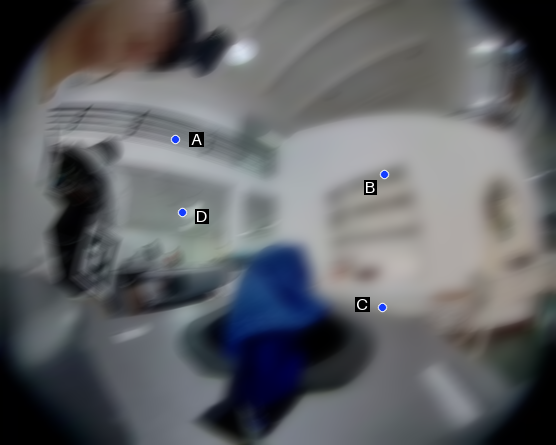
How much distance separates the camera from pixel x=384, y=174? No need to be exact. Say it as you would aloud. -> one hundred seventeen centimetres
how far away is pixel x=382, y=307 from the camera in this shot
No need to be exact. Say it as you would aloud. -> seventy-three centimetres
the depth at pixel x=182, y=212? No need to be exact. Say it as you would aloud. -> three hundred ninety-seven centimetres
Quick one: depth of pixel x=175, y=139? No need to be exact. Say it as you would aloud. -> one hundred ninety-two centimetres
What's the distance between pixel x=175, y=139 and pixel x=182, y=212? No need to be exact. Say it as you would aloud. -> two hundred seventy-two centimetres
